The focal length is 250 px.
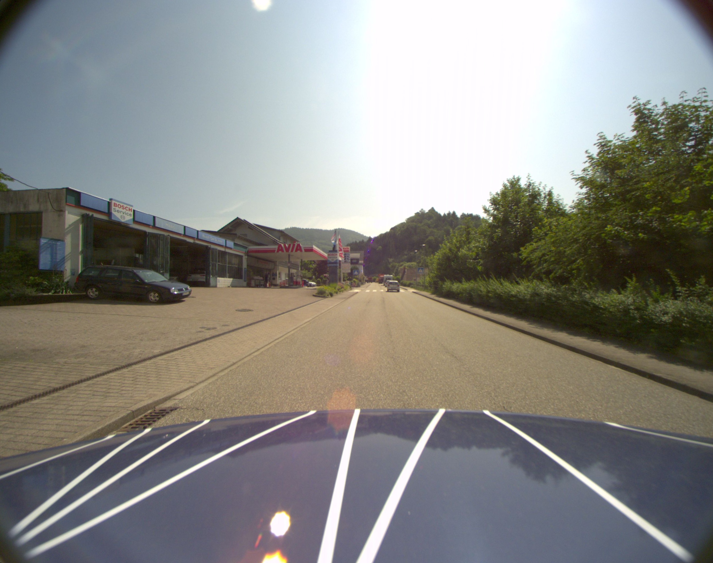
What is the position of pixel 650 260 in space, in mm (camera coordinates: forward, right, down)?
(7050, 8243, -661)

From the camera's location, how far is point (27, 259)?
1180 centimetres

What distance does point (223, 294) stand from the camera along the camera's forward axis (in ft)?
59.2

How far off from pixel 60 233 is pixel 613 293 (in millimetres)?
23463

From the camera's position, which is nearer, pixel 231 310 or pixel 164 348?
pixel 164 348

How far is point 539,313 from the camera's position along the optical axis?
29.1 feet

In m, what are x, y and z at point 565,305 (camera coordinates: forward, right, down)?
(7.68, 6.35, 0.63)

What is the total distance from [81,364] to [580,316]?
38.6ft

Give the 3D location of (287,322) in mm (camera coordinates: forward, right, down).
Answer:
(10162, -2870, 1544)

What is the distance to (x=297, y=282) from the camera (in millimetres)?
32537

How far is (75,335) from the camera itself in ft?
21.6

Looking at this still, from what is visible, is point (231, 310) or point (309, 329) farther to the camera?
point (231, 310)

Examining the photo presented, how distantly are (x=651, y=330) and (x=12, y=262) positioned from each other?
22.0 meters

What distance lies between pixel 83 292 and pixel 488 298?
18.6 meters

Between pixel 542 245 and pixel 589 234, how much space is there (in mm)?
1892

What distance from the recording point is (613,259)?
8.01 meters

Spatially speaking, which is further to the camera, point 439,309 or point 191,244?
point 191,244

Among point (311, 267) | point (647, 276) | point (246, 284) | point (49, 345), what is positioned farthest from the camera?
point (311, 267)

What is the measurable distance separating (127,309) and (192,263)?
22145 mm

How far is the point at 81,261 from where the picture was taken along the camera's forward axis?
12962mm

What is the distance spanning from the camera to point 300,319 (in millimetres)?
11006

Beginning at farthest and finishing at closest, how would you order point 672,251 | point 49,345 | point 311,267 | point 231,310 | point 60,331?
point 311,267
point 231,310
point 60,331
point 672,251
point 49,345

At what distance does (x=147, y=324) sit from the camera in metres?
8.30
